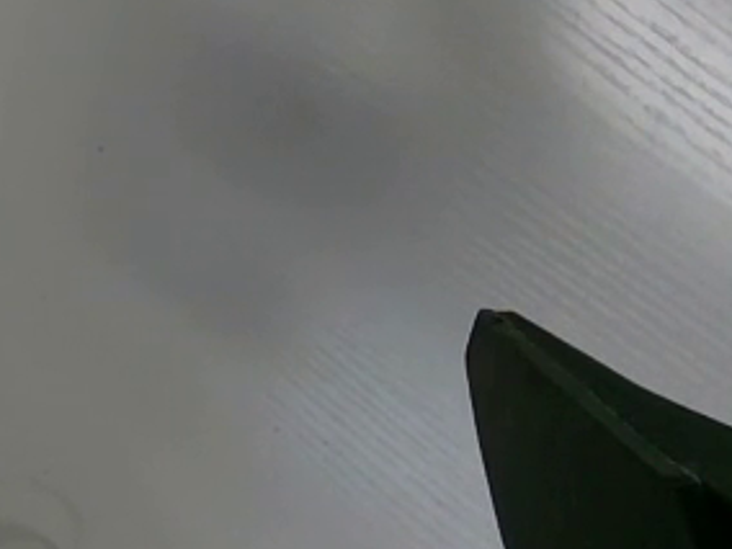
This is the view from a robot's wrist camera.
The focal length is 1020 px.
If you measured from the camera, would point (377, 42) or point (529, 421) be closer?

point (529, 421)

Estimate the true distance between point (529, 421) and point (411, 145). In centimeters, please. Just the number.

20.2

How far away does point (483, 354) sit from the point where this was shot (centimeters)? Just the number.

14.7

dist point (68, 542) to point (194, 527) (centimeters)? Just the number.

5.1

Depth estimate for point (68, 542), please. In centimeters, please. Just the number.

37.5

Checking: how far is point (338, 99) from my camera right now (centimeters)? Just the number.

31.7

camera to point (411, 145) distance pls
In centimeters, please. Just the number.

31.9

